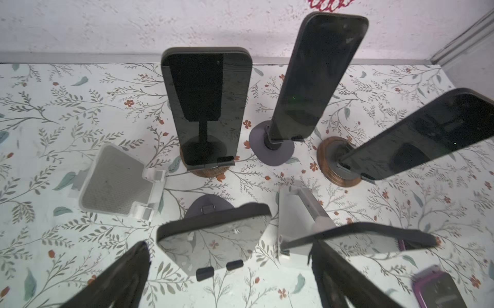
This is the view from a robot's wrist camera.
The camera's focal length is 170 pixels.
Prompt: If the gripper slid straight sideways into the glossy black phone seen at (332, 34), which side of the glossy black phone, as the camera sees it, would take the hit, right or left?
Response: Left

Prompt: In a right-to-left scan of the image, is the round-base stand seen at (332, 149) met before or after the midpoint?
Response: Before

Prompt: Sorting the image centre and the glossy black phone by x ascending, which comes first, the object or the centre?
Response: The centre

